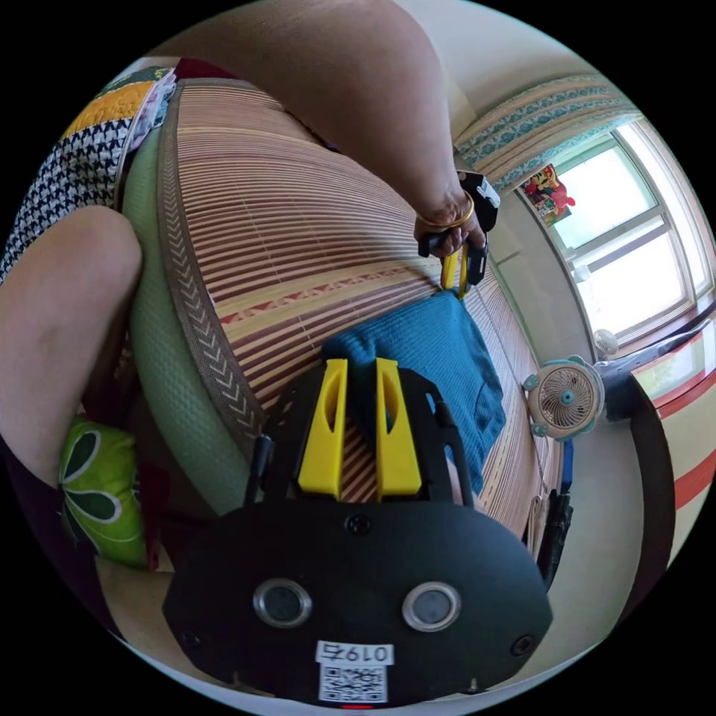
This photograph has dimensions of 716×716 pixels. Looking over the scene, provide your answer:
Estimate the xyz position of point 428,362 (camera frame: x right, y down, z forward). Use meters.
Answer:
(0.085, -0.002, 0.243)

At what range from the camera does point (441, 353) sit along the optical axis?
10.74 inches

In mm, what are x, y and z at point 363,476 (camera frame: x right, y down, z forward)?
(6, 115, 198)

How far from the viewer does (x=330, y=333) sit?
0.740 ft

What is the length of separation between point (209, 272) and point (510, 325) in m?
1.16

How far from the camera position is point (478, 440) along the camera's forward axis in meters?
0.28

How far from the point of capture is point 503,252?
128.9 cm

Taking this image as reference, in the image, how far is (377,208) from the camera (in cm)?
38.6

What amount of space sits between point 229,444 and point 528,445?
86.9cm

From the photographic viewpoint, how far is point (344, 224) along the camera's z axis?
297 millimetres

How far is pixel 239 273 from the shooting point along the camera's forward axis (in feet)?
0.61

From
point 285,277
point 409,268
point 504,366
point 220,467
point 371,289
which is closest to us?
point 220,467

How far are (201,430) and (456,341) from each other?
14.30 inches

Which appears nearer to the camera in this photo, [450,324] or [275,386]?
[275,386]

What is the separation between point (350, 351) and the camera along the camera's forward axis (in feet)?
0.58

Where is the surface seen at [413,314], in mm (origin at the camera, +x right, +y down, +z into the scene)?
(70, -62, 252)

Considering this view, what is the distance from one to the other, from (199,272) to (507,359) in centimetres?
84.2

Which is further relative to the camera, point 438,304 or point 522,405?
point 522,405

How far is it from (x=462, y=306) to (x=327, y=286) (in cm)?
29.0

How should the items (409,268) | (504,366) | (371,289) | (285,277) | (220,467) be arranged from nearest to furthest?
(220,467), (285,277), (371,289), (409,268), (504,366)

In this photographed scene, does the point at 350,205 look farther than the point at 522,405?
No

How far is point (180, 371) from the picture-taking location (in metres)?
0.15

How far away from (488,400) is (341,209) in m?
0.44
